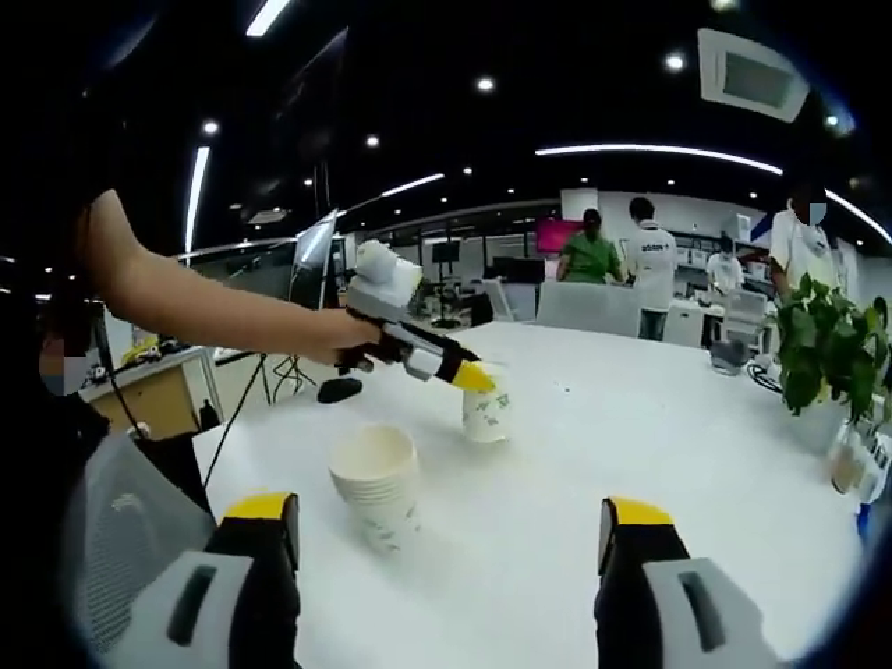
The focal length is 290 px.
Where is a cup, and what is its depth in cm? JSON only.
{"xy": [484, 410], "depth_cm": 35.2}
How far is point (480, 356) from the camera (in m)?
0.827
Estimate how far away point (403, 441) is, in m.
0.240
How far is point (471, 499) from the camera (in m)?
0.305
